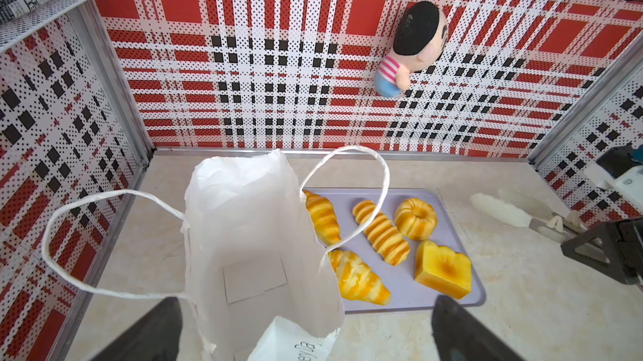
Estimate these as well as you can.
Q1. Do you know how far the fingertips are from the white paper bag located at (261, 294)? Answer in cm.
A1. 41.8

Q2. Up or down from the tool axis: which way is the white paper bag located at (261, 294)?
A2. down

